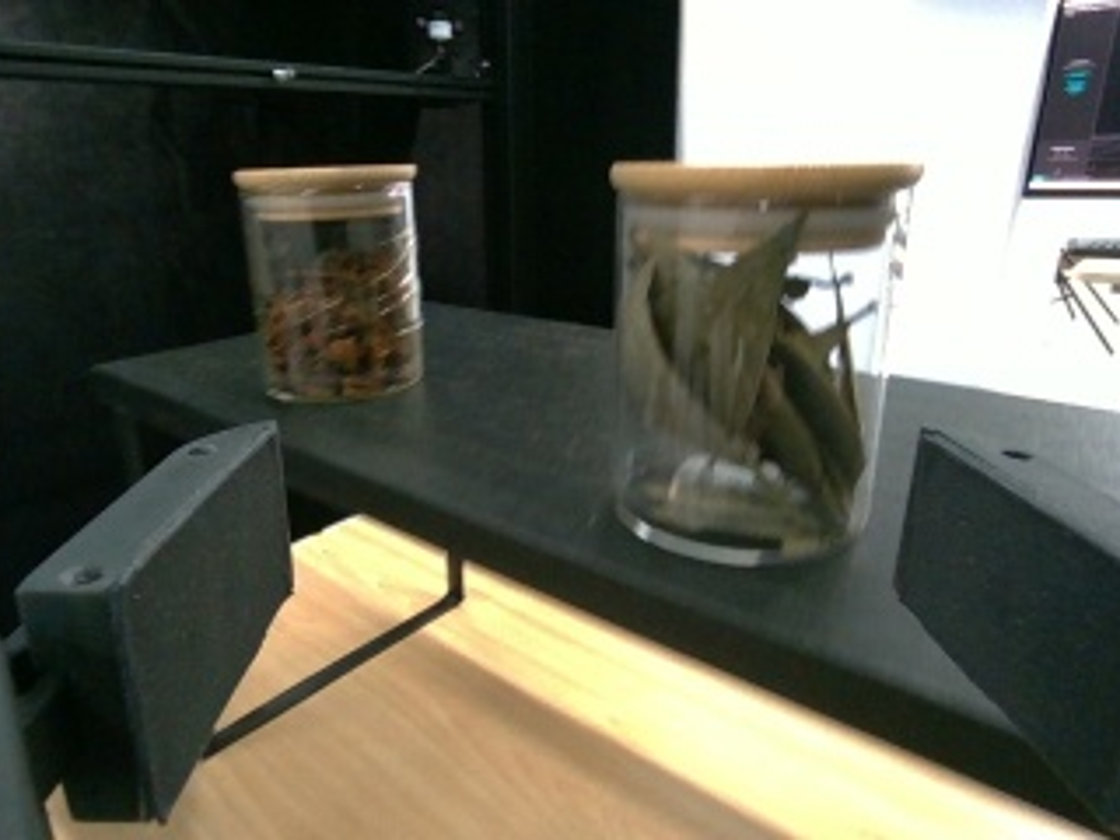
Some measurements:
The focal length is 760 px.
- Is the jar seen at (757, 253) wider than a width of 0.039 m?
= yes
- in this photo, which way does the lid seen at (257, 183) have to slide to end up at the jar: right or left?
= right
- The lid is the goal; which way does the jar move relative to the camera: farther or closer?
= farther
